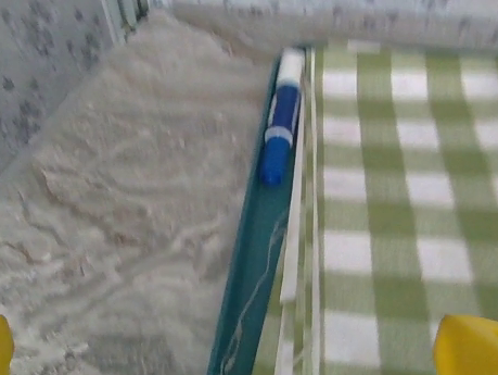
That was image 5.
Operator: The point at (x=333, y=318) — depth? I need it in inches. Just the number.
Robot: 8.4
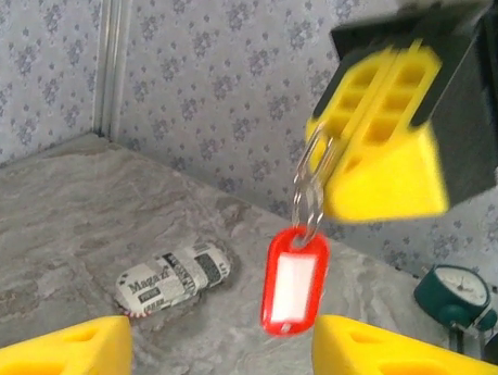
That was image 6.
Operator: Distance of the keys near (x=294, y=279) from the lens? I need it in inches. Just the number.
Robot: 6.1
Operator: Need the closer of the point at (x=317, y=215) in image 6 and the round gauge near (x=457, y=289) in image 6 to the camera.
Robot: point at (x=317, y=215) in image 6
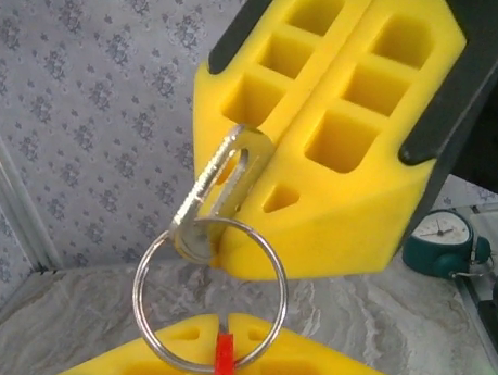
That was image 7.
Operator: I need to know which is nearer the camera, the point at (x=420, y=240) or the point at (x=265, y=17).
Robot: point at (x=265, y=17)
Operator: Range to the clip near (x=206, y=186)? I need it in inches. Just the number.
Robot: 2.6
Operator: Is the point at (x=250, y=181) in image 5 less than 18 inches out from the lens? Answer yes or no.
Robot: yes
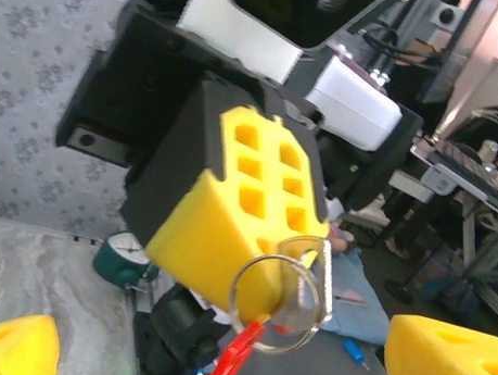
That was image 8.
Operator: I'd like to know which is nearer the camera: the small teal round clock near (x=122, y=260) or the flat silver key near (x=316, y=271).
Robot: flat silver key
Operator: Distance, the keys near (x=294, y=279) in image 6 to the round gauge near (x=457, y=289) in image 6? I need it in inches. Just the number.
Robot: 21.5
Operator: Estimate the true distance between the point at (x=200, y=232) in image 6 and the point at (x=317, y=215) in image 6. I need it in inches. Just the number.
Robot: 20.8
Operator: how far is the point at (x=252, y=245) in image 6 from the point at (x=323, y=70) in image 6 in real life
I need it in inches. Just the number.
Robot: 12.3
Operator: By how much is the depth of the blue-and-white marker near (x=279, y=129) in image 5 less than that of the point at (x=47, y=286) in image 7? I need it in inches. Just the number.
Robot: 18.3
